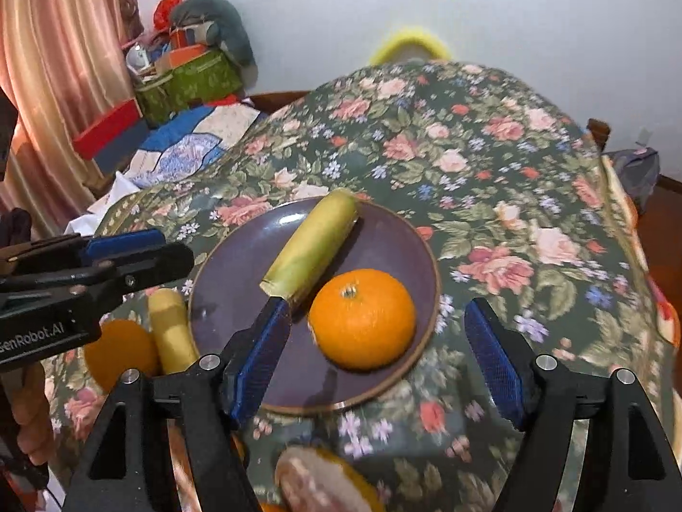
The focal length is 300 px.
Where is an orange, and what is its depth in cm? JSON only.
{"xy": [363, 317], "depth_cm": 15.3}
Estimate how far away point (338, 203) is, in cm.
24.0
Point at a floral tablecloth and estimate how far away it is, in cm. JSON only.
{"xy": [481, 180], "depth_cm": 32.8}
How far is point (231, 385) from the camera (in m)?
0.064
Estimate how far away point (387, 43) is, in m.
1.179
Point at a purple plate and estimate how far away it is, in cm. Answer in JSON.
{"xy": [241, 257], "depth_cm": 24.4}
